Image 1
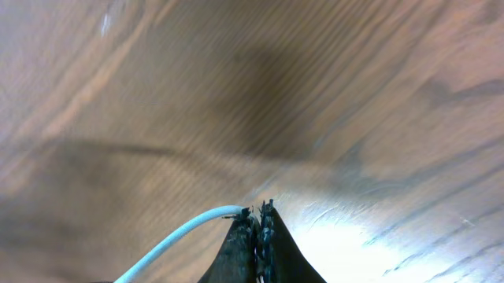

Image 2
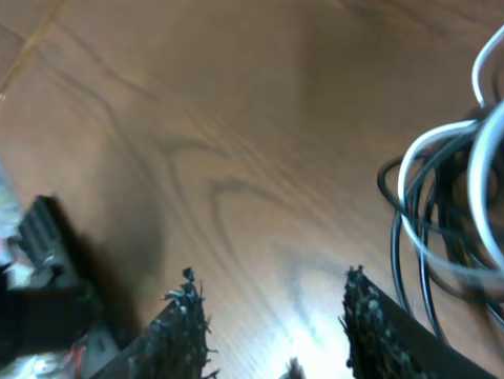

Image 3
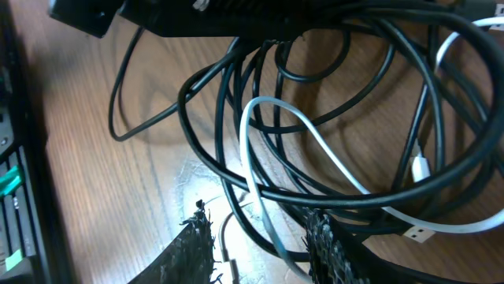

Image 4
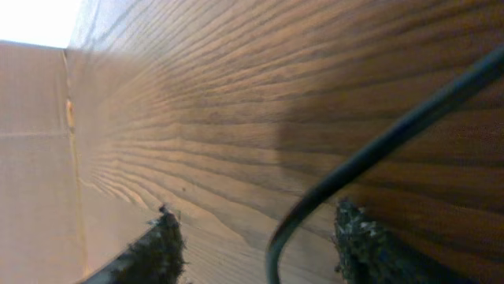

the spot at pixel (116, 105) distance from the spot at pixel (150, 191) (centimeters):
13.0
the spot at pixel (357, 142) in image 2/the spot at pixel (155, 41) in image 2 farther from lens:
spot at pixel (155, 41) in image 2
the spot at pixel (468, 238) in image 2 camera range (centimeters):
22.0
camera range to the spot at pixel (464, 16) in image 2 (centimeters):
26.1
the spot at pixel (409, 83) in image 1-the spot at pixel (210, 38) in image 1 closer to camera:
spot at pixel (409, 83) in image 1
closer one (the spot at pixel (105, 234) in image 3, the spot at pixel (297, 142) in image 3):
spot at pixel (297, 142) in image 3
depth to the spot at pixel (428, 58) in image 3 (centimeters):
15.6
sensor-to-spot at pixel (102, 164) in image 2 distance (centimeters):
45.4
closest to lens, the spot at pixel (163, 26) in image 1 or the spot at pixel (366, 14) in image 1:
spot at pixel (366, 14) in image 1
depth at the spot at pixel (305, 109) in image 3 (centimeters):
19.3
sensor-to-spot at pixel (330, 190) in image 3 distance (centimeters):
17.4
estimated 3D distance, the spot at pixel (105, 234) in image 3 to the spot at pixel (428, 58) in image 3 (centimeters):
30.3
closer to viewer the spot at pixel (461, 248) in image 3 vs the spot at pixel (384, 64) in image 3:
spot at pixel (461, 248) in image 3
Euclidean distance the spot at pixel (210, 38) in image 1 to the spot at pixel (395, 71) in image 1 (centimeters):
13.3
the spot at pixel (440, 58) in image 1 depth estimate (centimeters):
15.5
